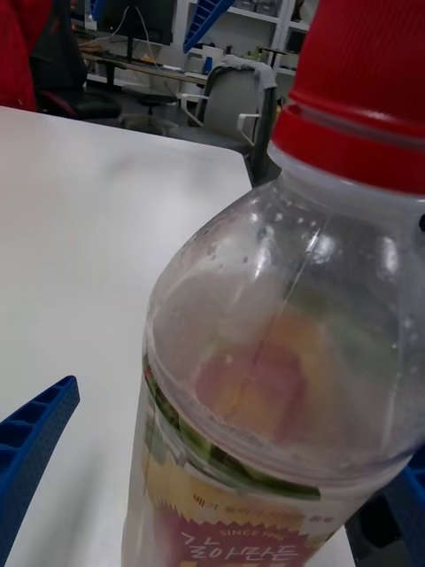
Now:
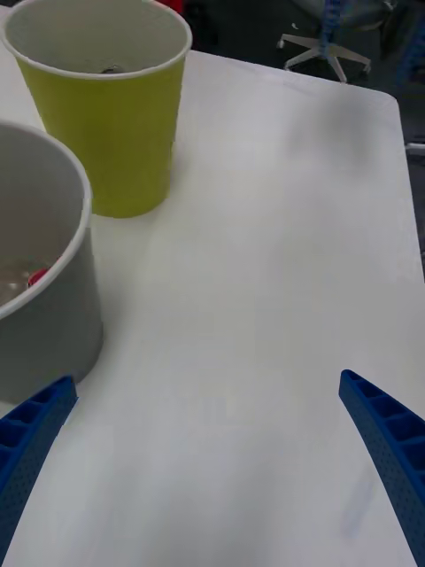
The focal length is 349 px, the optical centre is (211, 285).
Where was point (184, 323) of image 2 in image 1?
out of view
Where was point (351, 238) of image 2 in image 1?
[176, 250]
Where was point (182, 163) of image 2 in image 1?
out of view
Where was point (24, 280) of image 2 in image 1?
out of view
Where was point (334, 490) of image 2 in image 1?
out of view
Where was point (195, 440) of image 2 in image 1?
out of view
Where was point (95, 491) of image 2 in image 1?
out of view
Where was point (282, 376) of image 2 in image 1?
out of view
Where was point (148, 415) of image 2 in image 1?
out of view
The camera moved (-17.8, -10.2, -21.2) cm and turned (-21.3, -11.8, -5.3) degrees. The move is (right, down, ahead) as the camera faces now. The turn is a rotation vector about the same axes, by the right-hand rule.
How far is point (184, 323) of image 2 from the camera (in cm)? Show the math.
In image 1: out of view, so can't triangulate
Estimated depth ≈ 45.2 cm
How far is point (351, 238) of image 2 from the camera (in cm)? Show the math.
In image 1: (176, 250)
Lens distortion: small
Corrected for the turn = (176, 250) rotated by (21.3, 11.8, 5.3) degrees = (259, 106)
Parallax in y = 106 − 238 = -132 px
Pixels from centre = 106 − 285 = -179 px
Depth = (focal length × move down − pixels from centre × move ahead) / parallax = (349 × (-10.2) − (-179) × (-21.2)) / (-132) = (-3559.8 − 3794.8) / (-132) = -7354.6 / (-132) = 55.7 cm
